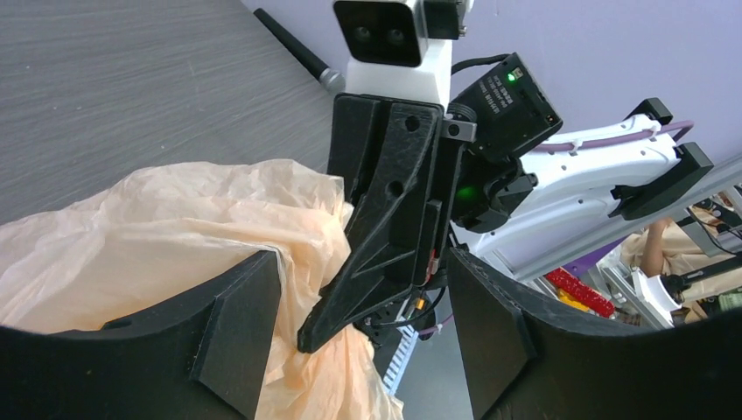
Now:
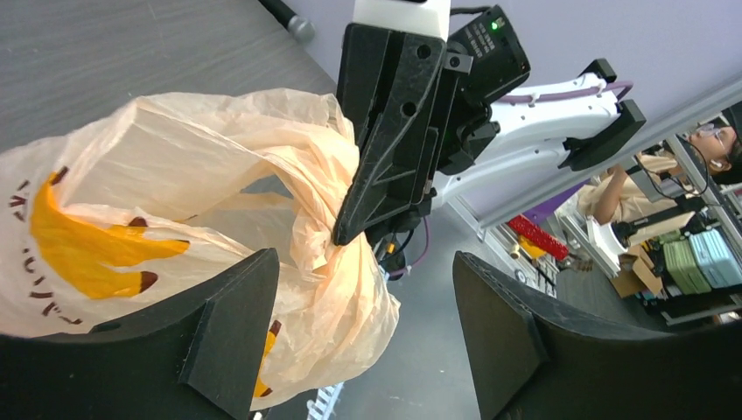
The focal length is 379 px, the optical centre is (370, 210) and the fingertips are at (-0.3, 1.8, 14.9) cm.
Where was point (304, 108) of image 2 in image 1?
[310, 186]
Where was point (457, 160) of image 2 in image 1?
[487, 219]
